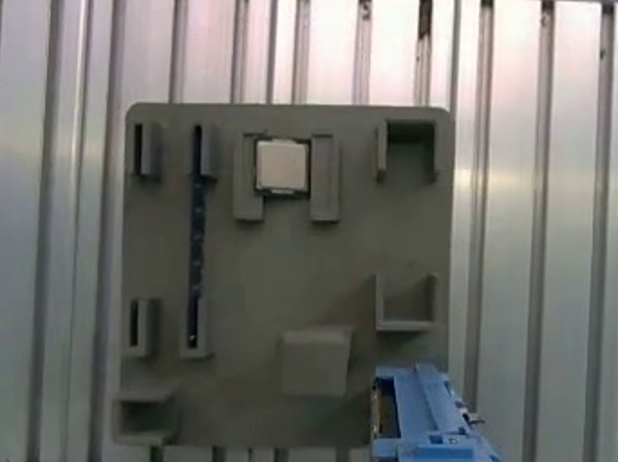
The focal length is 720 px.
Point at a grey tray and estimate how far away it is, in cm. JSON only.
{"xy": [286, 277], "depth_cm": 45.4}
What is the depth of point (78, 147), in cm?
46.6
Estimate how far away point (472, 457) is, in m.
0.141
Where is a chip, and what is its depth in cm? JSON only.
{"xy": [284, 165], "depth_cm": 44.7}
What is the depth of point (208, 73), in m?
0.466
